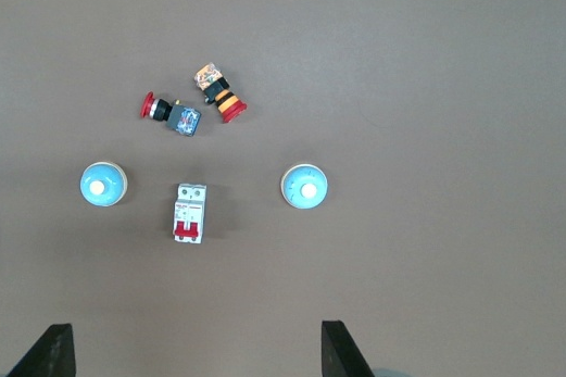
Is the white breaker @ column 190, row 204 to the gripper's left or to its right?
left

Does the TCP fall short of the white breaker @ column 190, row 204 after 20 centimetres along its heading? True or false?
true

